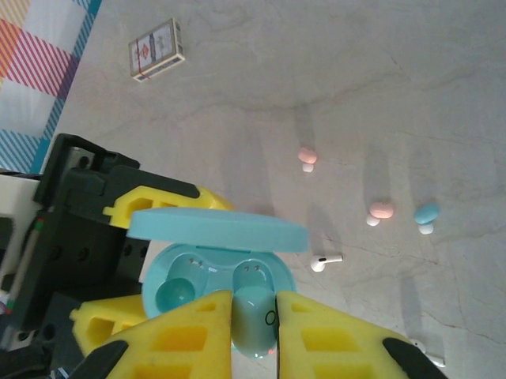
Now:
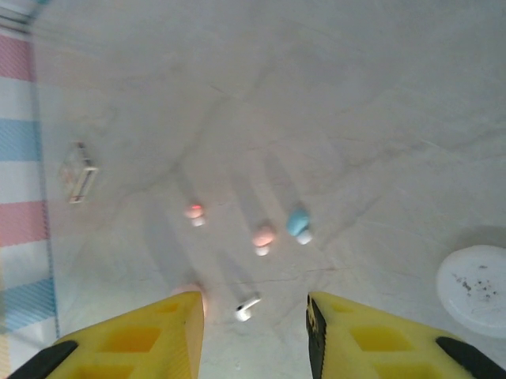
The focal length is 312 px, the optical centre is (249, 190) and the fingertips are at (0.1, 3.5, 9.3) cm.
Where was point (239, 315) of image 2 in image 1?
[315, 265]
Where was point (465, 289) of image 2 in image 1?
out of view
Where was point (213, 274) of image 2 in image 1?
[296, 219]
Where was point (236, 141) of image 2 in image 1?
[391, 119]
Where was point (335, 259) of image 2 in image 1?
[443, 257]
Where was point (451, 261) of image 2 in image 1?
out of view
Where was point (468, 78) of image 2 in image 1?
out of view
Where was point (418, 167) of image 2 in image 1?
out of view
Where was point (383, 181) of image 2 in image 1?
out of view
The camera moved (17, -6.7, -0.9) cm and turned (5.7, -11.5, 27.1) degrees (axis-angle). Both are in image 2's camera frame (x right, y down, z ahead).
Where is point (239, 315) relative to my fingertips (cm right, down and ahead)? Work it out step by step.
Match in image 1: (315, 265)
Lens distortion: small
Without the rotation = (315, 265) rotated by (-5.7, 11.5, -27.1) degrees = (423, 246)
Parallax in x = 423 - 239 = 184 px
Pixels from centre = 423 - 249 = 174 px
Depth = (focal length · move right - pixels from centre · move ahead) / parallax = (312 · 17 - 174 · (-0.9)) / 184 = (5304 - (-156.6)) / 184 = 5460.6 / 184 = 29.7 cm
Right of the camera = (x - centre x) · depth / focal length = (239 - 249) · 29.7 / 312 = -1.0 cm
Down from the camera = (y - centre y) · depth / focal length = (315 - 190) · 29.7 / 312 = 11.9 cm
From the fingertips = (right, down, depth) - fingertips = (-1.0, 11.9, 29.7) - (0.1, 3.5, 9.3) = (-1.1, 8.4, 20.4) cm
Between the fingers? no
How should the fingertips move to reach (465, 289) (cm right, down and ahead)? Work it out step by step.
Match in image 1: out of view, so can't triangulate
Estimated depth ≈ 17.1 cm
Right of the camera ≈ 12.0 cm
Down from the camera ≈ 5.5 cm
From the fingertips = (right, down, depth) - fingertips = (12.0, 5.5, 17.1) - (0.1, 3.5, 9.3) = (11.9, 2.0, 7.8) cm
Between the fingers? no
